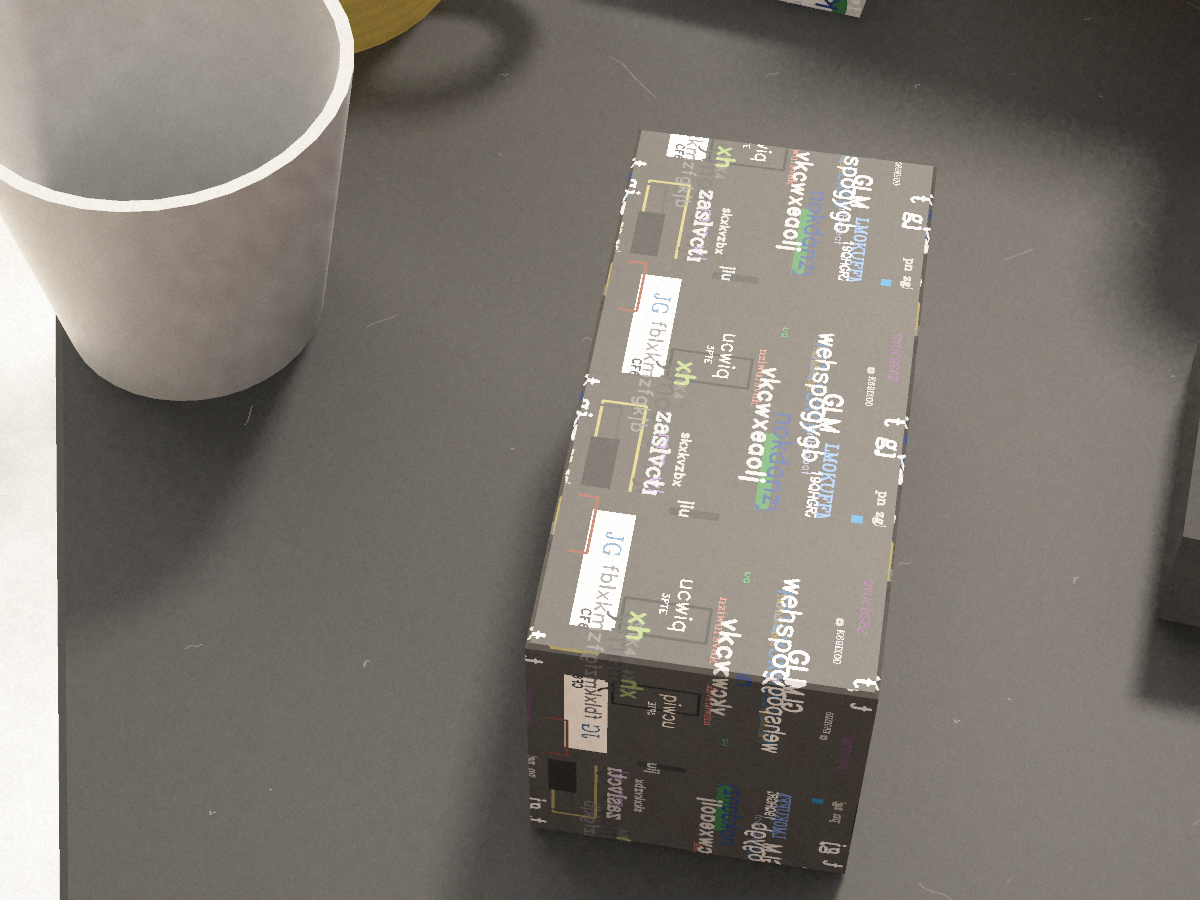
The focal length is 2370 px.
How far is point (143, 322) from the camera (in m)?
0.51
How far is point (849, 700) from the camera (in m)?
0.41
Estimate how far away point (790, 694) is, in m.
0.42
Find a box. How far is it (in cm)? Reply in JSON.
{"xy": [731, 505], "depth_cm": 43.7}
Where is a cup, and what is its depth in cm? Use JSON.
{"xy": [171, 133], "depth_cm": 55.3}
